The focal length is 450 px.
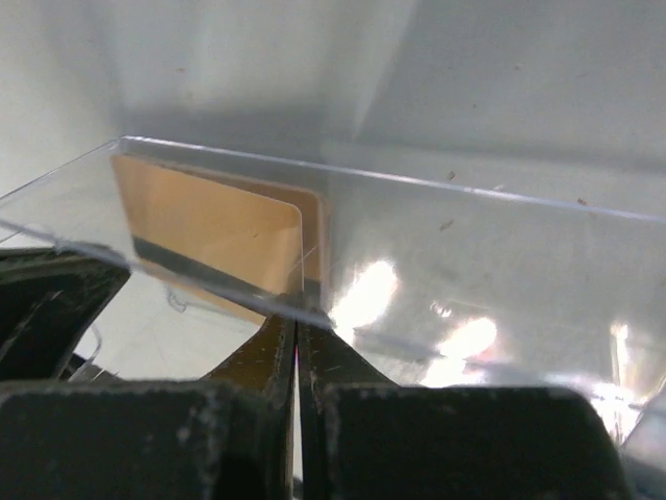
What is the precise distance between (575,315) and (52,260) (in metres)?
0.172

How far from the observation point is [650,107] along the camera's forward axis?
0.347 ft

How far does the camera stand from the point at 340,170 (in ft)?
0.466

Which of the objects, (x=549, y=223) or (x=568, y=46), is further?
(x=549, y=223)

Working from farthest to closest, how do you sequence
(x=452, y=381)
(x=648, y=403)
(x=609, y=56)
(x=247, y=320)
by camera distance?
(x=247, y=320) > (x=452, y=381) > (x=648, y=403) > (x=609, y=56)

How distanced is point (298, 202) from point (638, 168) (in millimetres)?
94

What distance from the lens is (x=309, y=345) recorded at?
98 millimetres

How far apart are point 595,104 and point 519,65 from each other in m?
0.020

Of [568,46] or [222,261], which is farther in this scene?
[222,261]

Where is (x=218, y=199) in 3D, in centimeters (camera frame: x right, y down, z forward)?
(-4.2, -1.8, 15.9)

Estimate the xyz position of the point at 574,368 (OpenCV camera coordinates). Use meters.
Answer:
(0.081, 0.040, 0.156)

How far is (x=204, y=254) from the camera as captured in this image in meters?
0.164

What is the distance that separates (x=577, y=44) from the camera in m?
0.103

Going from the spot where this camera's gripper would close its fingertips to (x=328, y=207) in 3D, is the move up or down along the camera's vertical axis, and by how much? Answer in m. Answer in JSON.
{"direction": "up", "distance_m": 0.032}

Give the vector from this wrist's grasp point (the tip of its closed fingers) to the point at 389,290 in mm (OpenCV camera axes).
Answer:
(32, -3, 15)

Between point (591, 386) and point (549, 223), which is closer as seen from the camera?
point (549, 223)

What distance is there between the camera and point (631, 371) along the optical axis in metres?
0.149

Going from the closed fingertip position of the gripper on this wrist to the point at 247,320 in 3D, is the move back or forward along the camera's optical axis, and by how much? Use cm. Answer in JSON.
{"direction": "forward", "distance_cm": 5.6}

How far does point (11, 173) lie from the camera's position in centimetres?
20.4

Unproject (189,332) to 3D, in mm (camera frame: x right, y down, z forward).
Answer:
(-75, 43, 229)

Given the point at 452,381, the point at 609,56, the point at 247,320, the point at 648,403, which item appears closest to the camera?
the point at 609,56

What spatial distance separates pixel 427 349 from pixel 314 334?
0.082 m

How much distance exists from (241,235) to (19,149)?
12.2 centimetres

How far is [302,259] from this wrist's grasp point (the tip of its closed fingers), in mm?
18

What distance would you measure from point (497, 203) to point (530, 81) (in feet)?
0.111

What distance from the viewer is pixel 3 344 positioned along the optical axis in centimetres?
13.1

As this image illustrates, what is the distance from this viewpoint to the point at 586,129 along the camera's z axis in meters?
0.113
